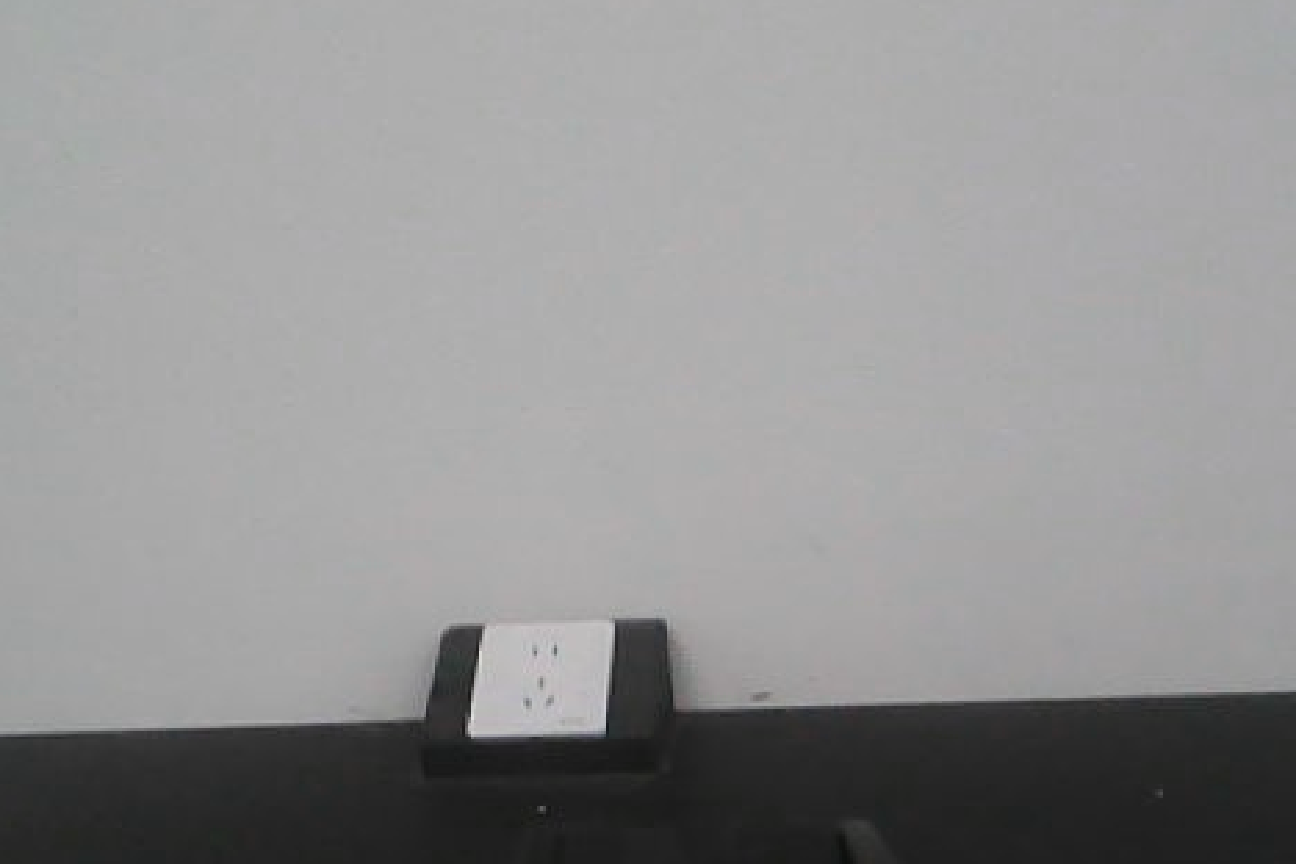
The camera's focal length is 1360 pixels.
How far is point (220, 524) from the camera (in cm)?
86.2
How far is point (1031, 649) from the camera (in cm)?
84.7
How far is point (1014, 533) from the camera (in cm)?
82.4
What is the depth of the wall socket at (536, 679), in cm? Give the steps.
True size ≈ 8.4 cm
Opposite edges: (474, 679), (610, 679)
Size in the image = 610 - 474 = 136 px
Depth = focal length * true size / size in the image = 1360 * 8.4 / 136 = 84.0 cm
